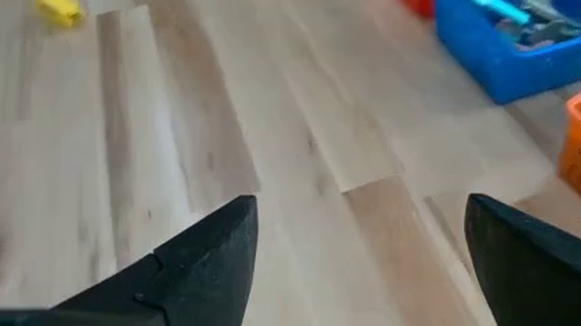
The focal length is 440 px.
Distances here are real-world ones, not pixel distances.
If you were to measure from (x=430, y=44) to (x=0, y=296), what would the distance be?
1.079ft

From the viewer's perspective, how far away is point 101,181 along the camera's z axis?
285 millimetres

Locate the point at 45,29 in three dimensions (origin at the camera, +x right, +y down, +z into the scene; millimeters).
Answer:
(-207, -114, 387)

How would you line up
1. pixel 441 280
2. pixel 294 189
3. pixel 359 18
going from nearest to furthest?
pixel 441 280, pixel 294 189, pixel 359 18

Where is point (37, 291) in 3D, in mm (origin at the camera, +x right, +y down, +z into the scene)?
(-130, 66, 244)

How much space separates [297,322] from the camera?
224mm

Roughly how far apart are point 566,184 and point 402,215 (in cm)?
10.7

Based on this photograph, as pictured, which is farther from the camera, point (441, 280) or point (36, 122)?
point (36, 122)

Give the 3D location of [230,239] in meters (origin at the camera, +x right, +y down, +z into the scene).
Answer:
(-0.011, 0.014, 0.086)

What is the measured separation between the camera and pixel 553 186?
0.860 feet

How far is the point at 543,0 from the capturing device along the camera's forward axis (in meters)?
0.331

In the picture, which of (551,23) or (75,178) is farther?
(551,23)

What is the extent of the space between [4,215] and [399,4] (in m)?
0.335

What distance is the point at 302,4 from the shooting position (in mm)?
393

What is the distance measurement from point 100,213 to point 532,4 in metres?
0.343

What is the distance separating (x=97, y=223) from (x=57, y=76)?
146 millimetres

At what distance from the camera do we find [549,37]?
1.022 ft

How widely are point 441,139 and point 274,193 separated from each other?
4.61 inches

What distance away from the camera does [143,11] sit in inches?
15.64

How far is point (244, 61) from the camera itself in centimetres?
34.9

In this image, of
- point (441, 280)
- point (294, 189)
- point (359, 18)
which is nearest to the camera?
point (441, 280)

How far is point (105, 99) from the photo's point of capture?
0.330 m

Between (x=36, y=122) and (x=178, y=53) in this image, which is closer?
(x=36, y=122)
